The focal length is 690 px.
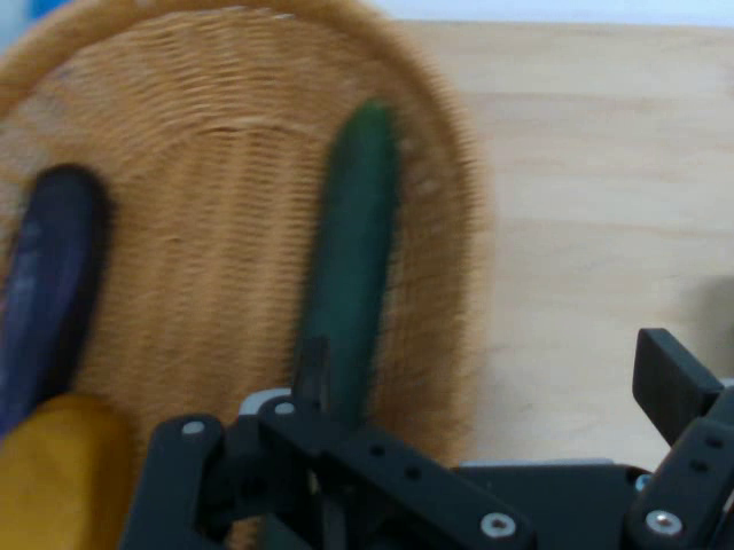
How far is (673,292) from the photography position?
1.073 ft

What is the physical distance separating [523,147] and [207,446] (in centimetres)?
28.2

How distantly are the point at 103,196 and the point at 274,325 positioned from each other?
0.363 feet

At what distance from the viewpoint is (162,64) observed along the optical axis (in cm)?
36.7

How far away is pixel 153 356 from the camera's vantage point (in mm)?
348

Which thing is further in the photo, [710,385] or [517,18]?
[517,18]

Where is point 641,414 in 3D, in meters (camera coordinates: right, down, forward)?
(0.121, 0.062, 0.310)

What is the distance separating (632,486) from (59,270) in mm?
296

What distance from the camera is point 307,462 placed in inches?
4.84

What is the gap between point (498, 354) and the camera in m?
0.328

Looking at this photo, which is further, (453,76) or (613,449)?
(453,76)

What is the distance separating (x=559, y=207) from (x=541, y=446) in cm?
11.8

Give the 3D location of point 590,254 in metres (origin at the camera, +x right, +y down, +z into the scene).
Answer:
(0.108, -0.009, 0.339)

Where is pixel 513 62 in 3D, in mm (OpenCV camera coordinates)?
(80, -116, 382)

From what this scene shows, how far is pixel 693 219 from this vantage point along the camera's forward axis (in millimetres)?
338

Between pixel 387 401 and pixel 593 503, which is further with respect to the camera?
pixel 387 401

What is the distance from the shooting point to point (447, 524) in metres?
0.095

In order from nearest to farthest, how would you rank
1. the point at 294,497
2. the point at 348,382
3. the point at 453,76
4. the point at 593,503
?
1. the point at 593,503
2. the point at 294,497
3. the point at 348,382
4. the point at 453,76

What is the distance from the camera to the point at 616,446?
308 millimetres

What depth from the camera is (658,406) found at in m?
0.171

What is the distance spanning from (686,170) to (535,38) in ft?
0.360

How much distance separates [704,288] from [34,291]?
31.4 centimetres

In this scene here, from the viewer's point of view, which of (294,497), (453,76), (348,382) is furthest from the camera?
(453,76)
